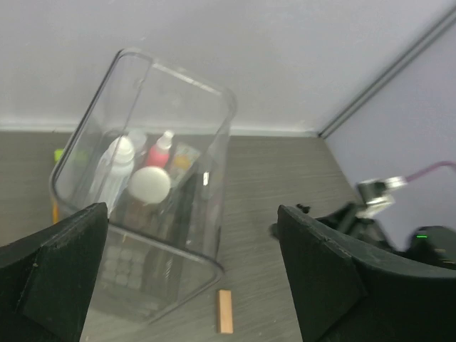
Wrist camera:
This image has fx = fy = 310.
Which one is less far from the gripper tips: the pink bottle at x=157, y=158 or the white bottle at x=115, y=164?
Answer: The white bottle
